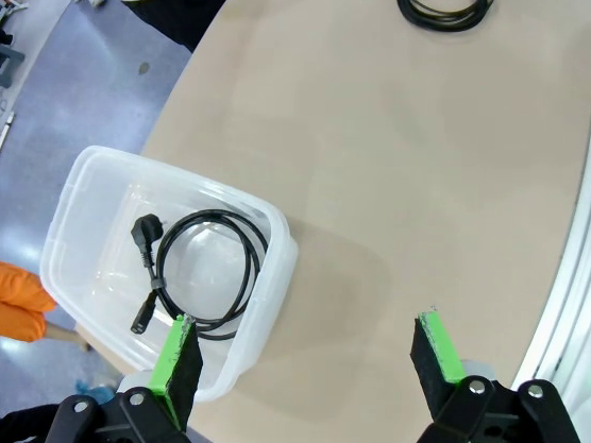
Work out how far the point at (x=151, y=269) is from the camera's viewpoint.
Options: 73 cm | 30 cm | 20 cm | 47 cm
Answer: 47 cm
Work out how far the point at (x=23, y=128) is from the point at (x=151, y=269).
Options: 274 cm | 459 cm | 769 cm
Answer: 274 cm
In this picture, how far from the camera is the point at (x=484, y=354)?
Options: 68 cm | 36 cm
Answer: 36 cm
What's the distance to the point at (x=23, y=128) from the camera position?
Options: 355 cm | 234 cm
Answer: 234 cm
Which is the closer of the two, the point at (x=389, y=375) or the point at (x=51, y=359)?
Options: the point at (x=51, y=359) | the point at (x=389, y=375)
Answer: the point at (x=389, y=375)
